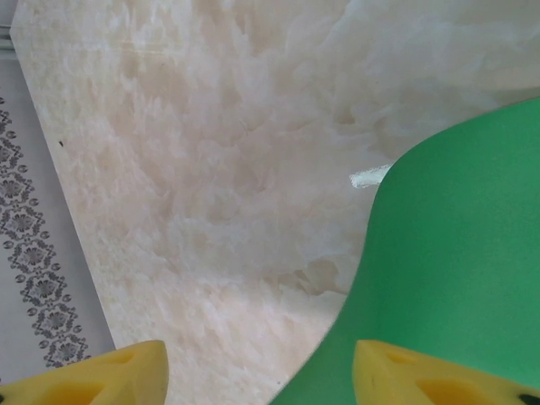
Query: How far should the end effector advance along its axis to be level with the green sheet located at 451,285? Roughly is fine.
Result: 7 cm.
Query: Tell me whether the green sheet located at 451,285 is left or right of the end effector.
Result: Right.
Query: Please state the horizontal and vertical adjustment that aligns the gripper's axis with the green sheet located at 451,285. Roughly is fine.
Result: 9 cm right, 3 cm down.
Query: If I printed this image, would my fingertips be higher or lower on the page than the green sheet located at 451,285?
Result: Lower.
